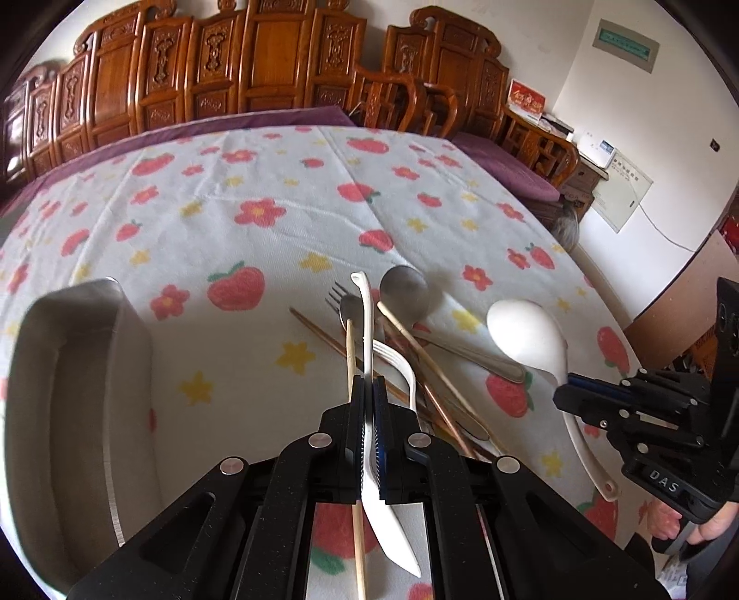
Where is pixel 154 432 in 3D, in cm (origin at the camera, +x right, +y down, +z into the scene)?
(-13.9, 7.7, 13.2)

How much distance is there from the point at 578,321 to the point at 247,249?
0.380 meters

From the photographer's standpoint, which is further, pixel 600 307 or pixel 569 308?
pixel 600 307

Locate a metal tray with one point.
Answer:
(69, 369)

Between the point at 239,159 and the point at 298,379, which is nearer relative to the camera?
the point at 298,379

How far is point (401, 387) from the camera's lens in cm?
18.9

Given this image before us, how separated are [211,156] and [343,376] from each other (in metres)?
0.401

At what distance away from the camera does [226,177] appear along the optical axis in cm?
30.9

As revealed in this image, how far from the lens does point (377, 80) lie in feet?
2.262

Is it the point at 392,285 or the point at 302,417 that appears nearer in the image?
the point at 302,417

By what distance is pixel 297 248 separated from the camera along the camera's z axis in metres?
0.253

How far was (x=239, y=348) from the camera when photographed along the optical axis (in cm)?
18.3

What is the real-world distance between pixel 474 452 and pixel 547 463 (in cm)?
7.7

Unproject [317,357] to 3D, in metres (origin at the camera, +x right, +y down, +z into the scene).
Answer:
(-0.036, 0.030, 0.193)

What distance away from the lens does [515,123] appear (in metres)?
1.055

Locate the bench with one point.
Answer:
(277, 54)

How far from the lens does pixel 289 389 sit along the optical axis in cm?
17.5

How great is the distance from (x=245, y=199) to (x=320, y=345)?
20.7 cm

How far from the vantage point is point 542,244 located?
372mm
